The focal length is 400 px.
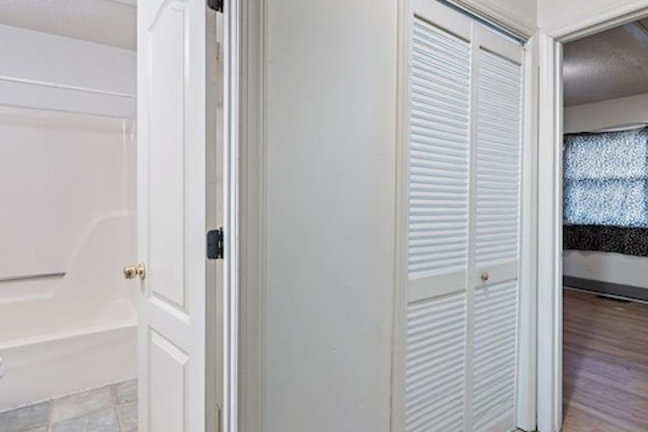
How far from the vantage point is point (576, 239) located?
509 centimetres

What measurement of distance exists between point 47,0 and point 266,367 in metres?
2.45

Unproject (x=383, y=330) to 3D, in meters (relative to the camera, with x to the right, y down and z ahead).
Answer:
(0.21, 0.40, 1.43)

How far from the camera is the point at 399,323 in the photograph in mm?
1476

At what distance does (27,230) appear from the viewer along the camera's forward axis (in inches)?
117

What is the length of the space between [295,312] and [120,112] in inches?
100.0

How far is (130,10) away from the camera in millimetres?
2458

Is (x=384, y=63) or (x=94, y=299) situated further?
(x=94, y=299)

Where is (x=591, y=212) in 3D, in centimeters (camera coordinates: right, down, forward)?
(335, -4, 490)

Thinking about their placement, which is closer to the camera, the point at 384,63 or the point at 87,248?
the point at 384,63

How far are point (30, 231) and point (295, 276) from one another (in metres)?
2.65

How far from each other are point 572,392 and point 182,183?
2.57 metres

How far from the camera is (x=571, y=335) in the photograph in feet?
11.5

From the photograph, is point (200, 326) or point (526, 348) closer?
point (200, 326)

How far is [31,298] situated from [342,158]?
280cm

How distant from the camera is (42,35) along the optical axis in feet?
9.10

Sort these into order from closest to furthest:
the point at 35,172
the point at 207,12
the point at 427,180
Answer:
the point at 207,12
the point at 427,180
the point at 35,172

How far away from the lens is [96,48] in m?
2.95

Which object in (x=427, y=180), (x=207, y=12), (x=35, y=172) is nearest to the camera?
(x=207, y=12)

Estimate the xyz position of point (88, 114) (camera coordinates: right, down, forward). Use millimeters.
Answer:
(-1684, -738, 2978)

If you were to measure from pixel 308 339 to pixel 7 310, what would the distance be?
8.73 ft

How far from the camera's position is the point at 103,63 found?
2.98m

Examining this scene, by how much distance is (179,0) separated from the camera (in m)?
1.34
